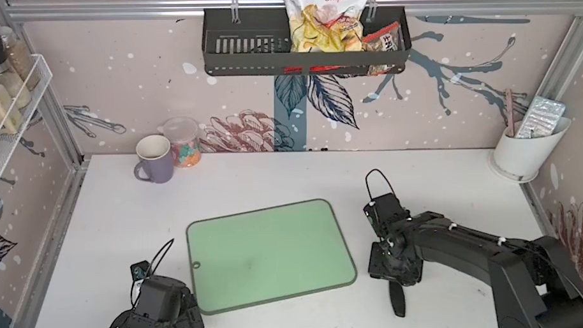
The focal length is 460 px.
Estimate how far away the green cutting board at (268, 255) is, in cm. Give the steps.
Actual span ~ 35.6 cm
Edge pixels: (189, 270), (346, 240)
Span in pixels = sqrt((346 - 189)**2 + (270 - 240)**2) = 160 px
Distance = focal length * actual span / span in pixels = 460 * 35.6 / 160 = 102.3 cm
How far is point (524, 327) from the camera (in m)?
0.518
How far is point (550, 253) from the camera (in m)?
0.544
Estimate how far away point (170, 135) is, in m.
1.143
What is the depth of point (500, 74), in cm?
112.1
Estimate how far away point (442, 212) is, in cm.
110.6
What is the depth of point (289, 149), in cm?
126.7
